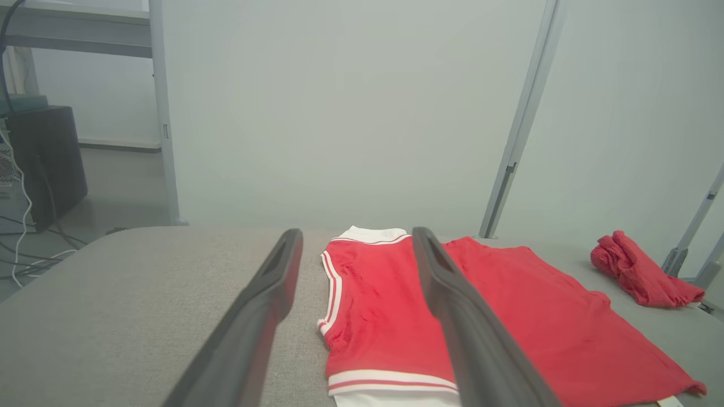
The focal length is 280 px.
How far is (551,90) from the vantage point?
801 mm

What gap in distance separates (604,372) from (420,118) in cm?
67.1

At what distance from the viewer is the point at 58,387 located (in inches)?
8.24

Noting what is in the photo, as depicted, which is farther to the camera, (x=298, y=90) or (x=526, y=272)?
(x=298, y=90)

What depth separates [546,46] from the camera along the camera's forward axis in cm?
75.1

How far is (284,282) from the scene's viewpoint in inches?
3.11

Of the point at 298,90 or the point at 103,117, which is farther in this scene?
the point at 103,117

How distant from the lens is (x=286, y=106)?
2.362ft

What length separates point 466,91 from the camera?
2.532 ft

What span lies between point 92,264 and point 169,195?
1.465 feet

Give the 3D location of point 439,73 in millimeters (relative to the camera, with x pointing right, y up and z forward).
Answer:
(210, 379, 744)

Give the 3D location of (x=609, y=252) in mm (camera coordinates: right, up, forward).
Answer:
(460, -71, 499)

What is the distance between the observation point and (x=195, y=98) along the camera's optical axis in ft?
2.241

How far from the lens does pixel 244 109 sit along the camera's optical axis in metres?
0.708

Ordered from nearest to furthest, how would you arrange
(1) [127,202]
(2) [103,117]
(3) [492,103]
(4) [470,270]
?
(4) [470,270] < (3) [492,103] < (1) [127,202] < (2) [103,117]

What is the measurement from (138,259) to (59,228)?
127.1 cm

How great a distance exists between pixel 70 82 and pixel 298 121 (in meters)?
2.774

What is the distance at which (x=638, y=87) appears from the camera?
82.9 centimetres

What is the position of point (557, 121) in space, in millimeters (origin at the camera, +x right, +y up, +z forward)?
(603, 287, 839)

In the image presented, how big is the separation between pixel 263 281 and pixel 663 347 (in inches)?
20.43

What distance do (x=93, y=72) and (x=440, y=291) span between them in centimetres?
324.3

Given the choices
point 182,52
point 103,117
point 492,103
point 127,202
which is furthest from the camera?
point 103,117
